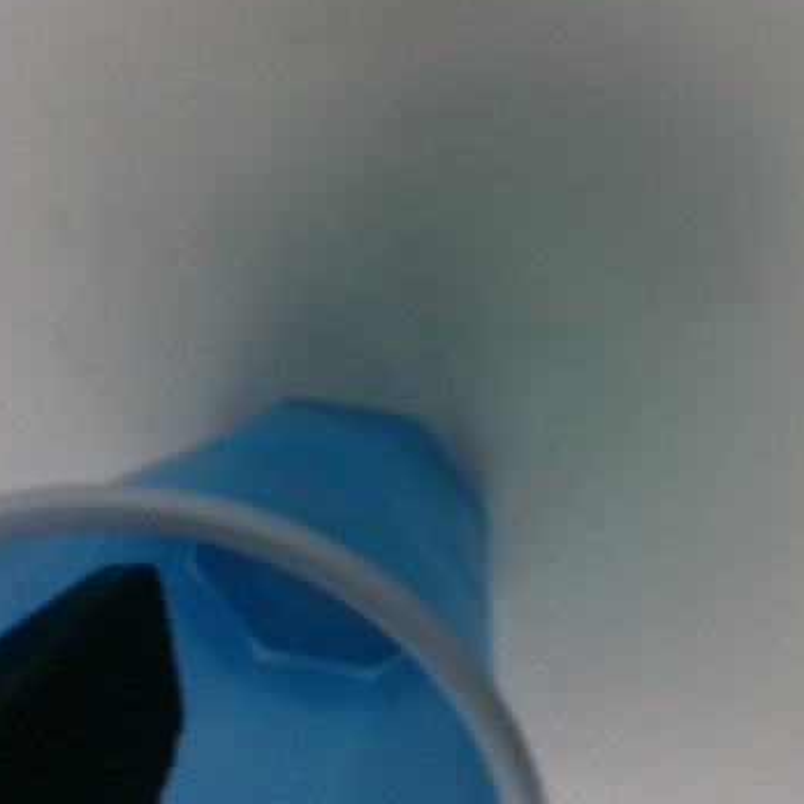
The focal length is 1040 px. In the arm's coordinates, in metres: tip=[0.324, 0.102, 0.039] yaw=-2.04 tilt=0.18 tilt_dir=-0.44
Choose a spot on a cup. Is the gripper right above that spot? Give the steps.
Cup: at (325, 515)
Going straight down, the gripper lands at: (570, 566)
Offset right in the image ≈ -0.034 m
Offset up in the image ≈ 0.011 m
Image right, in the arm's axes = (cos(yaw), sin(yaw)) = (cos(-2.04), sin(-2.04)) = (-0.452, -0.892)
Image up, in the arm's axes = (-sin(yaw), cos(yaw)) = (0.892, -0.452)
Move = offset right × image right + offset up × image up = -0.034 × (-0.452, -0.892) + 0.011 × (0.892, -0.452) = (0.025, 0.025) m
New position = tip + move = (0.324, 0.102) + (0.025, 0.025) = (0.349, 0.127) m
Length of the move = √(0.025² + 0.025²) = 0.035 m
Lined up (within 0.02 m)? 0.035 ≥ 0.02, so no
